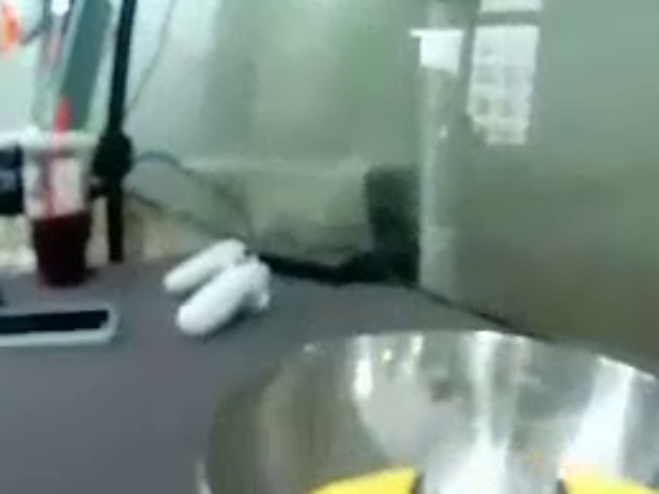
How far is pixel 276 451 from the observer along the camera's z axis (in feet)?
0.704

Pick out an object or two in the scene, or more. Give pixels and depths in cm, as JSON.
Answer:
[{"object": "dark phone", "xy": [39, 329], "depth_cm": 46.4}, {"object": "cup", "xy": [62, 235], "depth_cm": 61.4}]

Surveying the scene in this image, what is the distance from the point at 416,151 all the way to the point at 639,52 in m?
0.326

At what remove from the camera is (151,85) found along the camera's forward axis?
54.44 inches

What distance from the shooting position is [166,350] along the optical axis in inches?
18.38

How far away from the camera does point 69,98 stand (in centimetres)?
72.4

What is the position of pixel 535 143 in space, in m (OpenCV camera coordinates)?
(0.227, -0.116, 0.556)

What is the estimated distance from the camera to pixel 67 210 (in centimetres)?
60.8

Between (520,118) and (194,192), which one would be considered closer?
(520,118)

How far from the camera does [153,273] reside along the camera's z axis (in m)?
0.704

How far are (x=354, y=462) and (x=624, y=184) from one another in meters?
0.409

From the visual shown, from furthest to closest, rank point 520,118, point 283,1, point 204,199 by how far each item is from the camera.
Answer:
point 204,199, point 283,1, point 520,118

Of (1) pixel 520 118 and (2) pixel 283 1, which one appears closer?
(1) pixel 520 118

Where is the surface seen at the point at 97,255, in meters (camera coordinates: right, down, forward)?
(-0.409, 0.018, 0.871)

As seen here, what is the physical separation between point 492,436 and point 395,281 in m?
0.480

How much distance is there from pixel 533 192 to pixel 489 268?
116 millimetres

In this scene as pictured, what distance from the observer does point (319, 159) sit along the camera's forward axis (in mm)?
857

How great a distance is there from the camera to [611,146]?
483 mm
